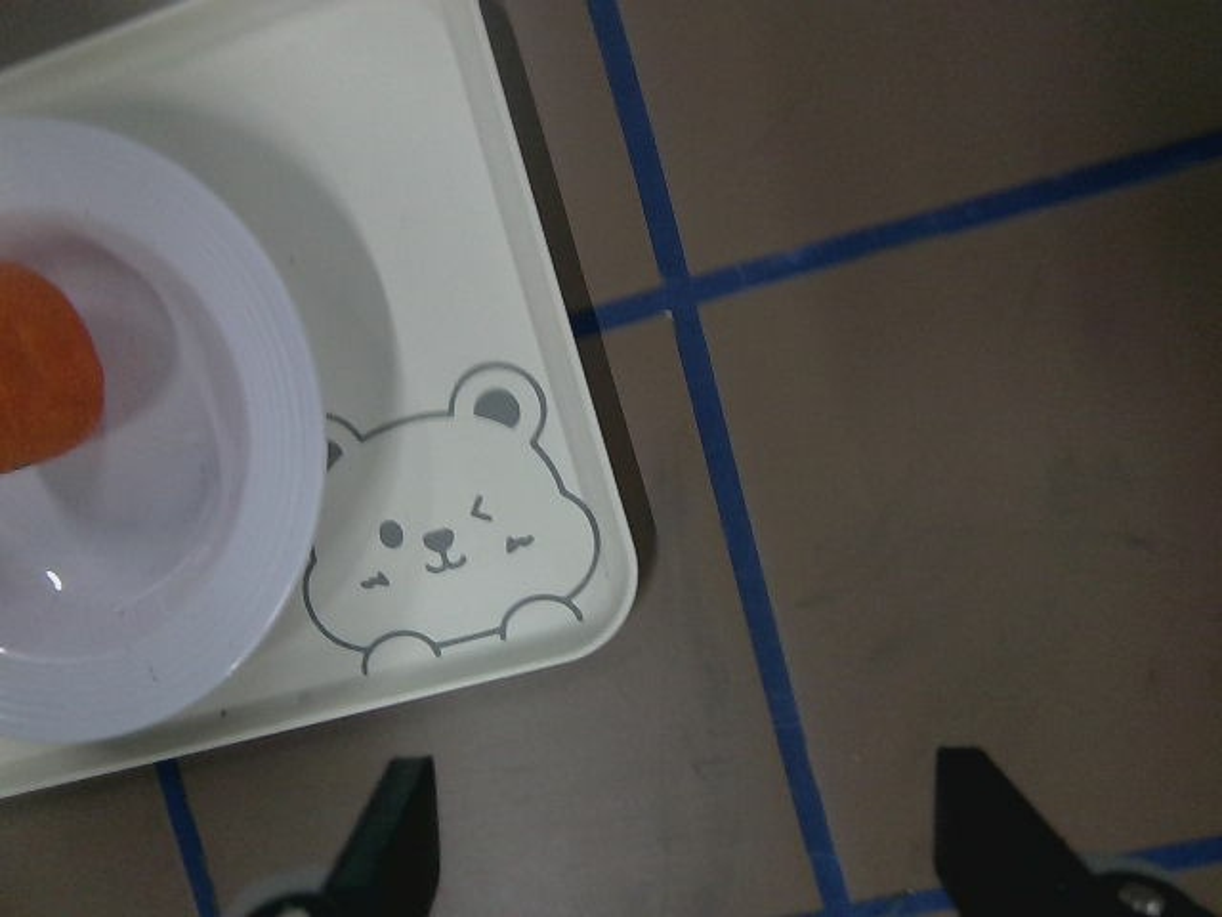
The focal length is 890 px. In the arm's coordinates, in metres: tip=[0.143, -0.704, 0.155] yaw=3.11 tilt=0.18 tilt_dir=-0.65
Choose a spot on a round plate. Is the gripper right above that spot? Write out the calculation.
Round plate: at (155, 545)
Going straight down, the gripper lands at: (714, 613)
Gap right in the picture: about -0.213 m
Gap up in the picture: about 0.027 m
Picture right, in the arm's axes = (cos(yaw), sin(yaw)) = (cos(3.11), sin(3.11)) = (-1.000, 0.032)
Picture up, in the arm's axes = (-sin(yaw), cos(yaw)) = (-0.032, -1.000)
Move = gap right * picture right + gap up * picture up = -0.213 * (-1.000, 0.032) + 0.027 * (-0.032, -1.000) = (0.212, -0.034) m
New position = tip + move = (0.143, -0.704) + (0.212, -0.034) = (0.355, -0.738) m
Length of the move = sqrt(0.212^2 + (-0.034)^2) = 0.215 m
Lined up (within 0.02 m)? 0.215 >= 0.02, so no
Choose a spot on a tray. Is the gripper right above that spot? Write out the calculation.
Tray: at (472, 558)
Going straight down, the gripper lands at: (714, 613)
Gap right in the picture: about -0.088 m
Gap up in the picture: about 0.021 m
Picture right, in the arm's axes = (cos(yaw), sin(yaw)) = (cos(3.11), sin(3.11)) = (-1.000, 0.032)
Picture up, in the arm's axes = (-sin(yaw), cos(yaw)) = (-0.032, -1.000)
Move = gap right * picture right + gap up * picture up = -0.088 * (-1.000, 0.032) + 0.021 * (-0.032, -1.000) = (0.087, -0.024) m
New position = tip + move = (0.143, -0.704) + (0.087, -0.024) = (0.230, -0.728) m
Length of the move = sqrt(0.087^2 + (-0.024)^2) = 0.090 m
Lined up (within 0.02 m)? 0.090 >= 0.02, so no
